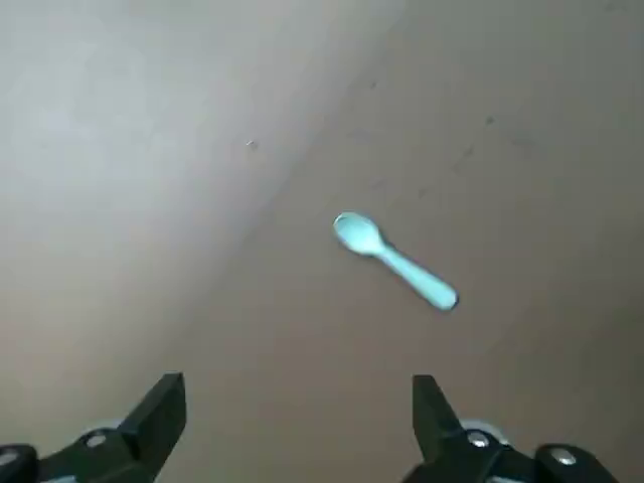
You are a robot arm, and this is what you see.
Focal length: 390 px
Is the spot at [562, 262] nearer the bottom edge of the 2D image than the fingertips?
no

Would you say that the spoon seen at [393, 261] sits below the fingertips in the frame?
no

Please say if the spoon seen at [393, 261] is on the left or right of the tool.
right

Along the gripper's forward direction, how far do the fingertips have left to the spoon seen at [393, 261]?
268 mm

